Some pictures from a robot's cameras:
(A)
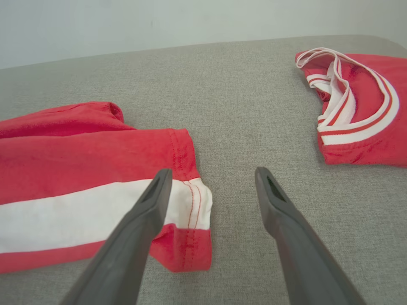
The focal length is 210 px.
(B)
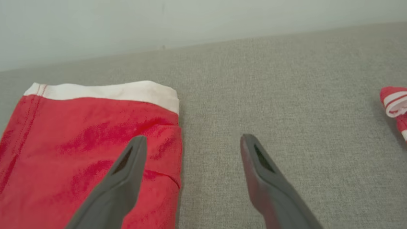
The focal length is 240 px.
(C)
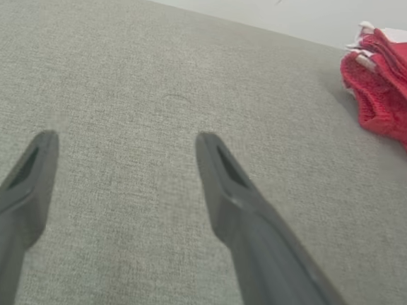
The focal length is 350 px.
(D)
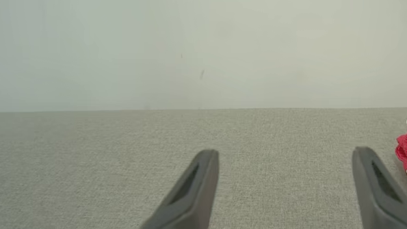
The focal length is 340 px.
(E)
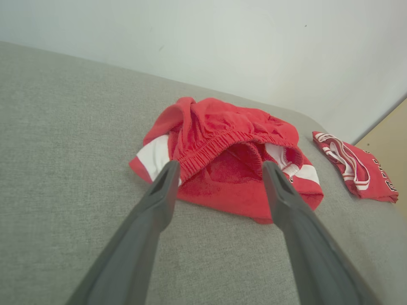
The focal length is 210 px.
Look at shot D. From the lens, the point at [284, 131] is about 39.0 cm away.
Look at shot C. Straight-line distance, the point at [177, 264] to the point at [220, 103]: 14.3 cm.
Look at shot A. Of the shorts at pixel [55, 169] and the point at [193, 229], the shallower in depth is the point at [193, 229].
